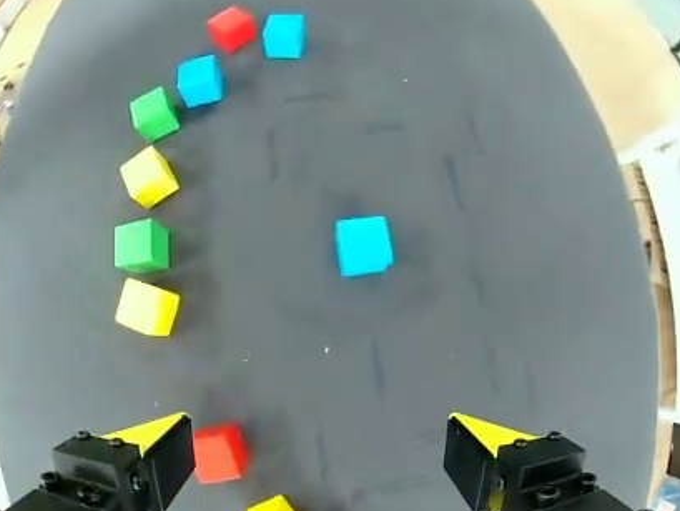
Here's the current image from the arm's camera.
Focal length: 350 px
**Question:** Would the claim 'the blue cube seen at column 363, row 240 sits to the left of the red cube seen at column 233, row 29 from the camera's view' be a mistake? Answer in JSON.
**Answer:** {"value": "yes"}

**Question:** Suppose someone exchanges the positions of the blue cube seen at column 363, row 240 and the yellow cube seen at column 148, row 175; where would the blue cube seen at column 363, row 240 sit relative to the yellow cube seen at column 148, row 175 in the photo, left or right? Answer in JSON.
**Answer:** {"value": "left"}

